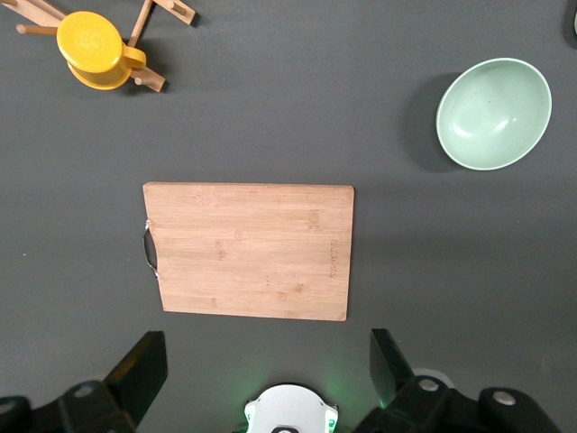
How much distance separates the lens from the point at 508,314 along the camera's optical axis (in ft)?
1.917

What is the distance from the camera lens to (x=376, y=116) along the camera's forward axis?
0.496 m

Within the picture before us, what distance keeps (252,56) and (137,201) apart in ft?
0.973

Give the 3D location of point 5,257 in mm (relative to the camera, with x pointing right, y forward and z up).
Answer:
(-527, 640, -69)

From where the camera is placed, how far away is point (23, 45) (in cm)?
50.6

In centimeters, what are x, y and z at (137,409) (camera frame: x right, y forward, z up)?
(-5.5, 12.3, -6.7)

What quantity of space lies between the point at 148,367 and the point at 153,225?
0.479 meters

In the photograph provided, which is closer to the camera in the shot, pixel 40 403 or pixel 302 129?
pixel 302 129

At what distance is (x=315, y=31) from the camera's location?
18.29 inches

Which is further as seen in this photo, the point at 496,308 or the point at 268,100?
the point at 496,308

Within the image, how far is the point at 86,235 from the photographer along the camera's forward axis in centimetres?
60.8

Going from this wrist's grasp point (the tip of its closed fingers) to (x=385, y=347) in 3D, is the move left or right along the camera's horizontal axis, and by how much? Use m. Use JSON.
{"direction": "right", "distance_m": 0.046}

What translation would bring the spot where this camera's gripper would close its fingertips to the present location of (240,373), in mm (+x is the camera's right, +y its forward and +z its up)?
(-90, 521, -240)

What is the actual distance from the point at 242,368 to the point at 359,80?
0.554m

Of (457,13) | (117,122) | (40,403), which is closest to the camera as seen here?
(457,13)

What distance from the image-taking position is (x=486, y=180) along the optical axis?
1.679ft

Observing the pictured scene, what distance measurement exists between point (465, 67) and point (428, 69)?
0.048 m

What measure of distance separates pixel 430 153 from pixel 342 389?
469mm

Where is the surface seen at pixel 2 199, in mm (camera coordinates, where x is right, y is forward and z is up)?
(-499, 598, 35)

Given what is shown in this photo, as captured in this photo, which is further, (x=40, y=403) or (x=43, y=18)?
(x=40, y=403)

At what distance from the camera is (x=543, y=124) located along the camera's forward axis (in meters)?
0.430

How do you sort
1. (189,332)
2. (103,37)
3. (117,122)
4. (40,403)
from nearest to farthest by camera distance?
(103,37) → (117,122) → (189,332) → (40,403)

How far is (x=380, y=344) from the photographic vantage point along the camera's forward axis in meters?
0.135

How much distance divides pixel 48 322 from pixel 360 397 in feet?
2.076

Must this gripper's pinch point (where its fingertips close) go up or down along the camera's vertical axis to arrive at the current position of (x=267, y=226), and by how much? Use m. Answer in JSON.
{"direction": "up", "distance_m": 0.052}

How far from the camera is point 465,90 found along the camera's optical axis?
464 mm

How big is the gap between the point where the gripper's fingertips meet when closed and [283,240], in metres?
0.398
